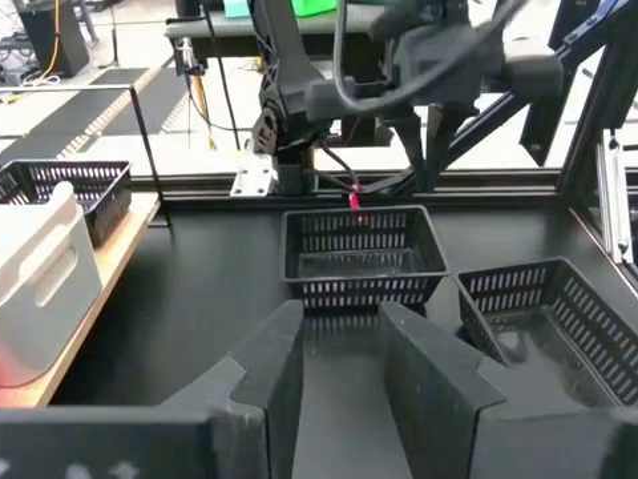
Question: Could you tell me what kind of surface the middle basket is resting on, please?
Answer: It is resting on a smooth, black tabletop.

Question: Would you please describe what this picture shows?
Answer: A gripper's dark jaws point across a black work surface towards slotted black baskets, with a pale plastic bin on a wooden shelf at the left and another robot arm at the back.

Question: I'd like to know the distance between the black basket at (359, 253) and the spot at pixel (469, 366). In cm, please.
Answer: Estimated: 42 centimeters.

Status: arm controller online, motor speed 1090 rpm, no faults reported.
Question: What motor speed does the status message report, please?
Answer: The reported motor speed is 1090 rpm.

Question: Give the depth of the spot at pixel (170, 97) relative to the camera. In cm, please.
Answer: The depth is 314 centimeters.

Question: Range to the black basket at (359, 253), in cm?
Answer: About 50 centimeters from the camera.

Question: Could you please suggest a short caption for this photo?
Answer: Robot gripper facing black plastic baskets

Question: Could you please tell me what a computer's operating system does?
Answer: An operating system manages a computer's hardware and lets other programs run on it.

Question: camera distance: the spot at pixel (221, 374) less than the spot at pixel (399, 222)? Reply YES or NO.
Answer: YES

